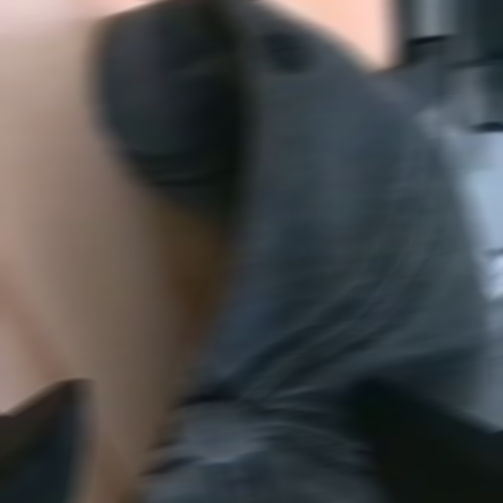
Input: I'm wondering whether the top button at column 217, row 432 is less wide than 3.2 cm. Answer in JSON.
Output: {"estimate": true}
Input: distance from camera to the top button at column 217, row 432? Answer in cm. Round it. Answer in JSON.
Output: {"estimate_cm": 10}
